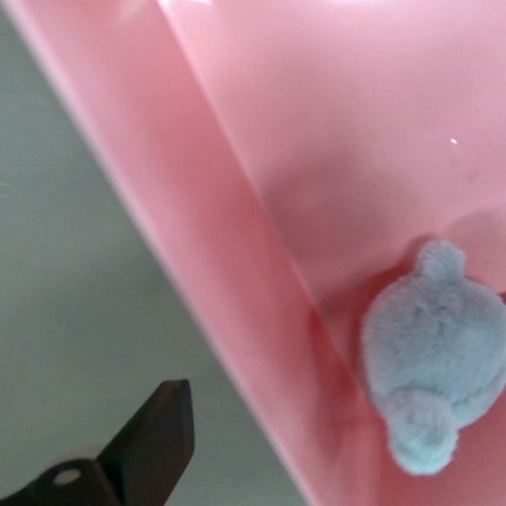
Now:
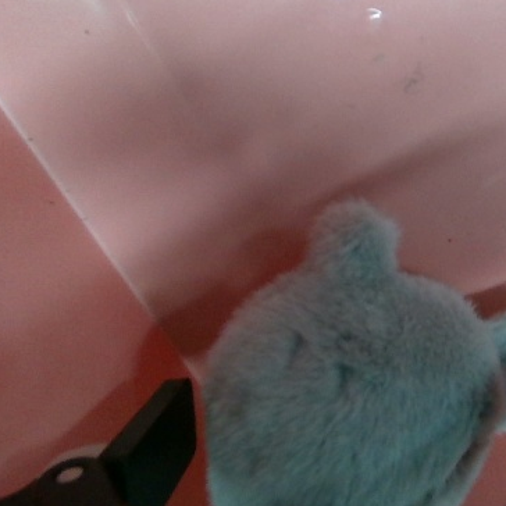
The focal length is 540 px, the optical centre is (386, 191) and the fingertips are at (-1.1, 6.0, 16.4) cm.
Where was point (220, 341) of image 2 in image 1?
[370, 313]
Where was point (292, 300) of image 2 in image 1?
[412, 290]
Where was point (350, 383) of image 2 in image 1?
[444, 329]
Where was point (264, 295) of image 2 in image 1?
[395, 286]
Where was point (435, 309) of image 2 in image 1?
[483, 298]
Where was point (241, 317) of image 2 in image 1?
[383, 297]
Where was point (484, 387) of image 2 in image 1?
out of view
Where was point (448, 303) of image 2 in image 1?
[489, 296]
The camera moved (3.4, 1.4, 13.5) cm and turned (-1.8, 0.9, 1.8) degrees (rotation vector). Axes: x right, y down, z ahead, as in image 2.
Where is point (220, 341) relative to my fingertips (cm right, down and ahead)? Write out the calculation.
Same point in image 1: (370, 313)
Lens distortion: small
With the camera's turn undone = (370, 313) rotated by (1.8, -0.9, -1.8) degrees = (365, 296)
Shift in x = 365 - 220 = 145 px
Pixels from centre = 365 - 386 = -21 px
Depth = (focal length * move right - pixels from centre * move ahead) / shift = (540 * 3.4 - (-21) * 13.5) / 145 = (1836 - (-283.5)) / 145 = 2119.5 / 145 = 14.6 cm
Right of the camera = (x - centre x) * depth / focal length = (220 - 386) * 14.6 / 540 = -4.5 cm
Down from the camera = (y - centre y) * depth / focal length = (341 - 191) * 14.6 / 540 = 4.1 cm
Offset = (right, down, depth) - fingertips = (-4.5, 4.1, 14.6) - (-1.1, 6.0, 16.4) = (-3.4, -1.9, -1.8) cm
Between the fingers? no
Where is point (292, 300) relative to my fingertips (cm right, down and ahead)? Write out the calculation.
Same point in image 1: (412, 290)
Lens distortion: small
With the camera's turn undone = (412, 290) rotated by (1.8, -0.9, -1.8) degrees = (406, 272)
Shift in x = 406 - 292 = 114 px
Pixels from centre = 406 - 386 = 20 px
Depth = (focal length * move right - pixels from centre * move ahead) / shift = (540 * 3.4 - 20 * 13.5) / 114 = (1836 - 270) / 114 = 1566 / 114 = 13.7 cm
Right of the camera = (x - centre x) * depth / focal length = (292 - 386) * 13.7 / 540 = -2.4 cm
Down from the camera = (y - centre y) * depth / focal length = (300 - 191) * 13.7 / 540 = 2.8 cm
Offset = (right, down, depth) - fingertips = (-2.4, 2.8, 13.7) - (-1.1, 6.0, 16.4) = (-1.3, -3.2, -2.7) cm
Between the fingers? no
